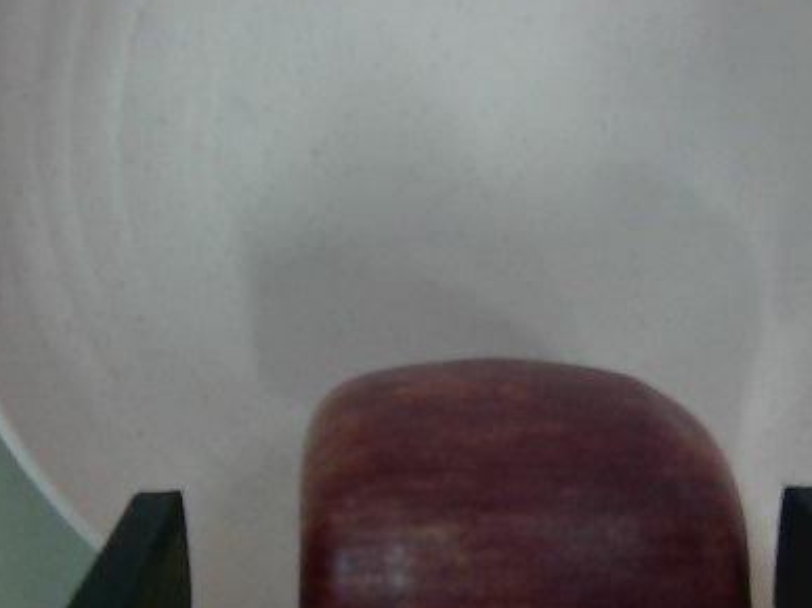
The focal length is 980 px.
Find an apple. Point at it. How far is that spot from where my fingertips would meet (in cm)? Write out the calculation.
Where the fingertips would meet: at (479, 515), depth ≈ 15.9 cm
Apple: at (525, 596), depth ≈ 12.0 cm
Forward = object depth − fingertip depth = 12.0 − 15.9 = -3.9 cm
Right of the fingertips ≈ 0.3 cm
Down from the fingertips ≈ 0.0 cm
Straight-line distance = √(forward² + right² + down²) = √((-3.9)² + 0.3² + 0.0²) = 3.9 cm
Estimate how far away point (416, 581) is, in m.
0.12
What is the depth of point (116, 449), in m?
0.19
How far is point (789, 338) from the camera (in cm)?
18.8
